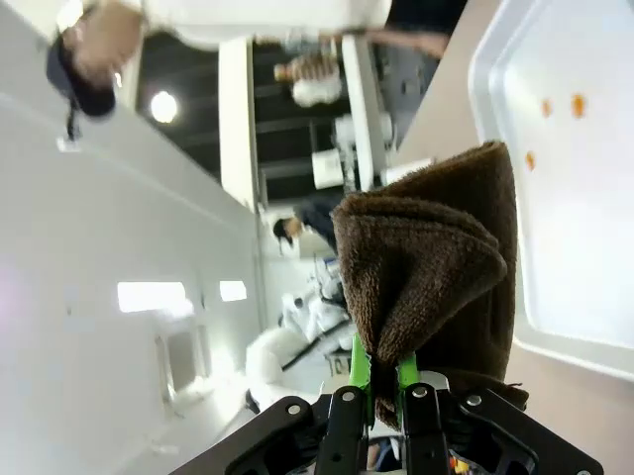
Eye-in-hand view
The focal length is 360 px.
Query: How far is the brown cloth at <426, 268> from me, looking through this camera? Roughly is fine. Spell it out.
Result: Eleven centimetres.
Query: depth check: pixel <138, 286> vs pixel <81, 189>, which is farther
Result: Pixel <138, 286>.
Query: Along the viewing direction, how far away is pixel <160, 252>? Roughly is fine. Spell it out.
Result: Two hundred ninety-three centimetres.
